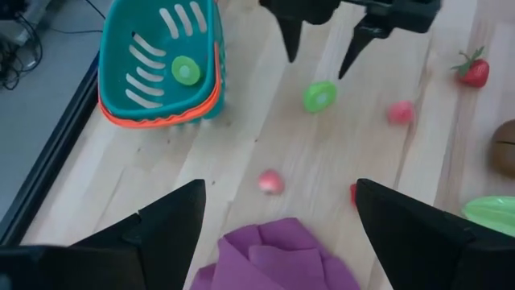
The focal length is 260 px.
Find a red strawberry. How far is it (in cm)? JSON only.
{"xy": [472, 72], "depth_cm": 32.0}
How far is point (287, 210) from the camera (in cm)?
33.7
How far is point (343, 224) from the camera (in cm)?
31.9
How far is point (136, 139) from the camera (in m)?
0.417
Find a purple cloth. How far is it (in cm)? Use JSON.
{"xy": [274, 258], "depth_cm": 27.3}
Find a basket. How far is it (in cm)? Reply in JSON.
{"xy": [159, 33], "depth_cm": 44.7}
